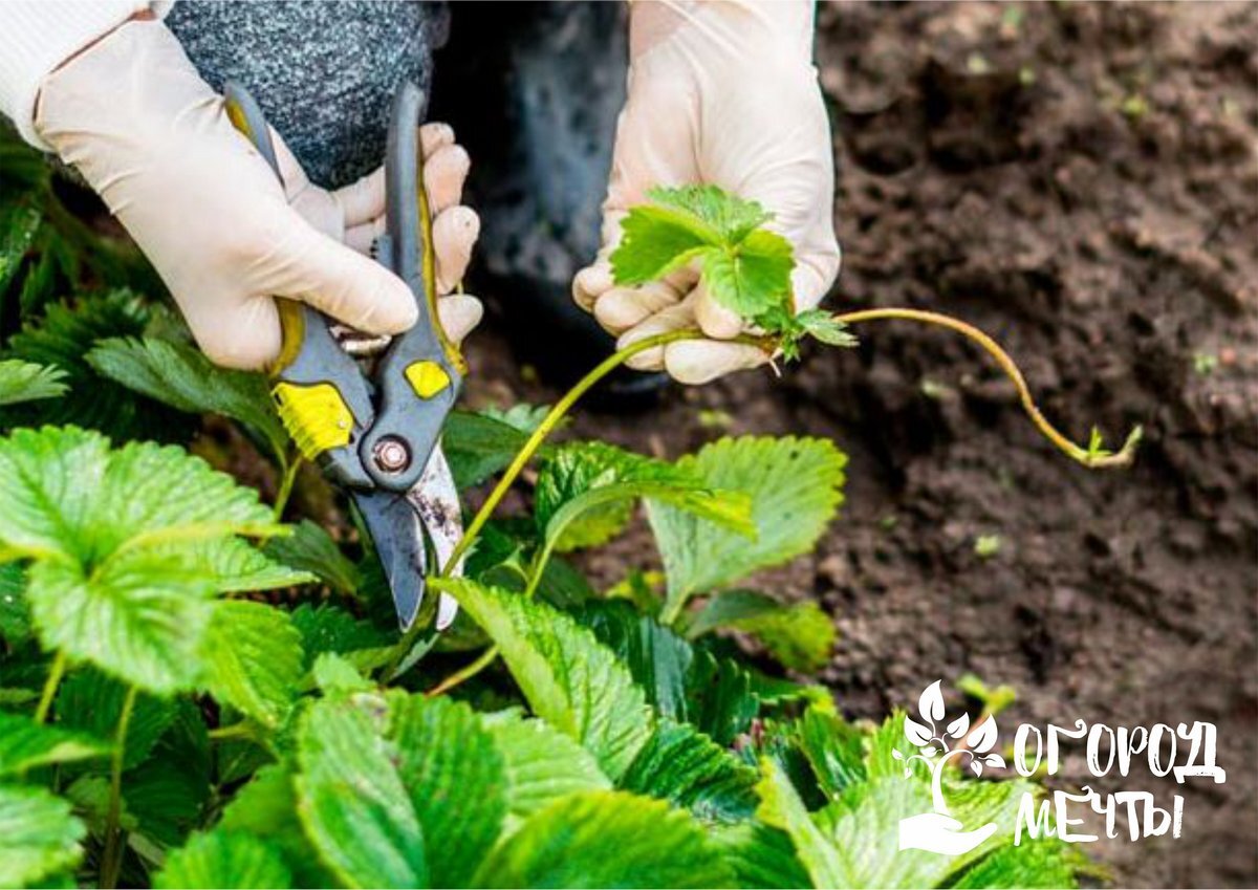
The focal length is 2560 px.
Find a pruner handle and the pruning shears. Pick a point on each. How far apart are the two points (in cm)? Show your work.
Pruner handle: at (423, 346), depth ≈ 92.9 cm
Pruning shears: at (390, 396), depth ≈ 91.6 cm
Offset in the image plane ≈ 2.1 cm
Depth offset = 92.9 - 91.6 = 1.3 cm
Total distance = √(offset in the image plane² + depth offset²) = √(2.1² + 1.3²) = 2.5 cm
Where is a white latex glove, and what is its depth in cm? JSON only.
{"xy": [239, 202], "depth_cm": 90.7}
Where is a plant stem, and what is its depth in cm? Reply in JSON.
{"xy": [767, 346], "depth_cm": 88.8}
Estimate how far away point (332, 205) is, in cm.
97.8
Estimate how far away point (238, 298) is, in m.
0.923
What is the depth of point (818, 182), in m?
1.000
